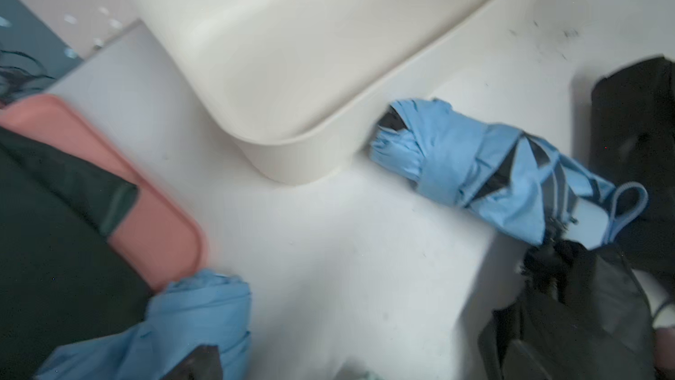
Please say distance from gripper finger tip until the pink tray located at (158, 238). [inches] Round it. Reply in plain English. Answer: Around 9 inches to the pink tray.
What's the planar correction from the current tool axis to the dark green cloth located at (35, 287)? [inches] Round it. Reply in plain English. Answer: You'd move 9 inches to the left and 3 inches down.
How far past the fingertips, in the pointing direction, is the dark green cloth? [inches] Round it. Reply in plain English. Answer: Around 4 inches to go.
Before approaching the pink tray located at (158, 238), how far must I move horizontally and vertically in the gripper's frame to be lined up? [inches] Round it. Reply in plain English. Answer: Aligning the claw with the pink tray located at (158, 238) in the gripper frame takes 6 inches to the left and 2 inches down.
